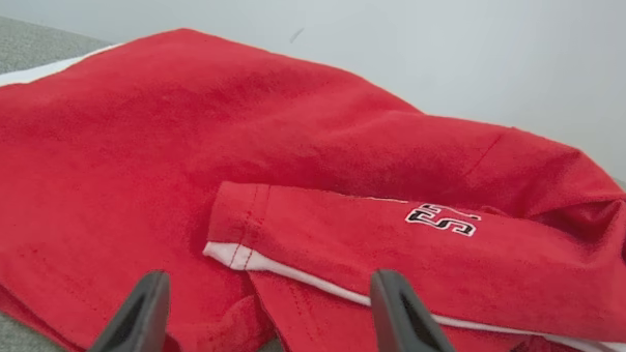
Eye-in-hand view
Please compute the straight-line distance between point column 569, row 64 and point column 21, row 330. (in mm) roughly 726 millimeters
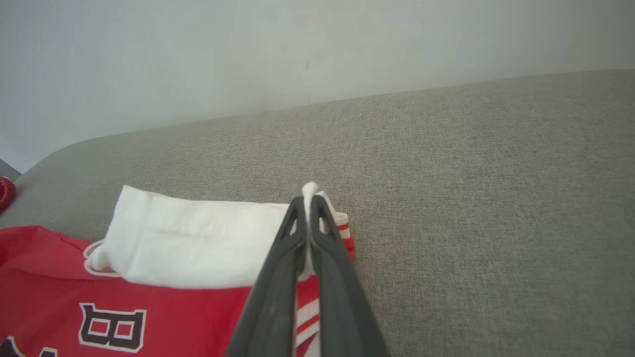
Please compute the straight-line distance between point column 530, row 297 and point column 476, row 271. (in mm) roughly 26 millimeters
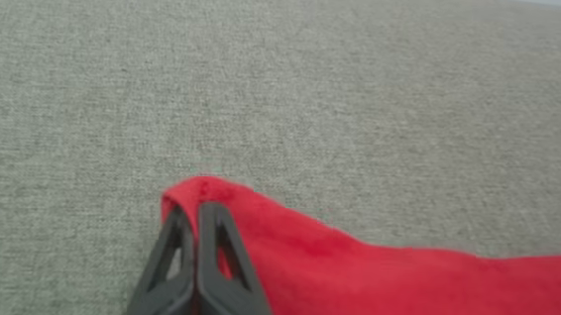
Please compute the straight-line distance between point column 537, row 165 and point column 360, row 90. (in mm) roughly 65 millimeters
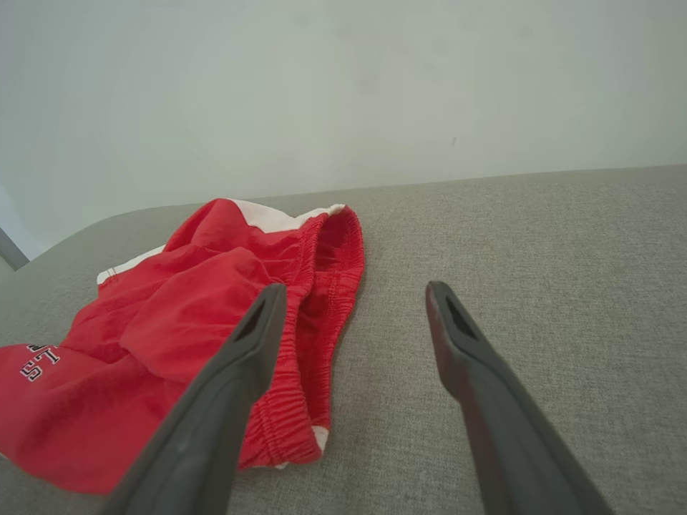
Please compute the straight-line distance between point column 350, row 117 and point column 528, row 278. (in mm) roughly 407 millimeters
